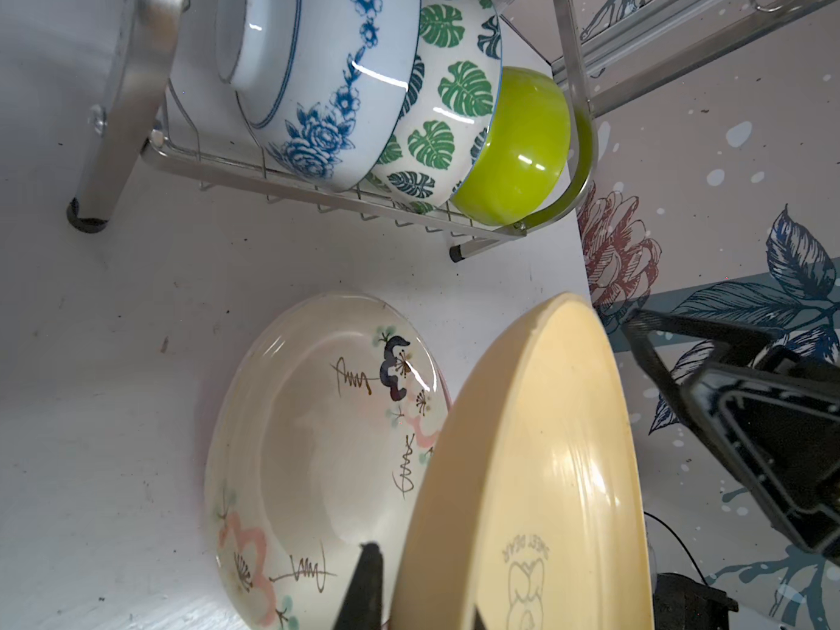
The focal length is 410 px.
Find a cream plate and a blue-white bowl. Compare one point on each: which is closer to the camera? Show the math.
Cream plate: at (336, 402), depth: about 27.3 cm
Blue-white bowl: at (315, 32), depth: about 15.6 cm
Depths: 15.6 < 27.3
Answer: blue-white bowl
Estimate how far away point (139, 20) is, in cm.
10.9
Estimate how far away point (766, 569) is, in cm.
62.5
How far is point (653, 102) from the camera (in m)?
0.698
